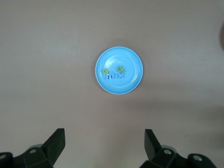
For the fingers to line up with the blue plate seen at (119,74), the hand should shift 1.4 inches right.
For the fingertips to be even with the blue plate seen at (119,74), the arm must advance 17.0 inches.
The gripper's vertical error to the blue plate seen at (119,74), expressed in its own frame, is 2.7 inches up.
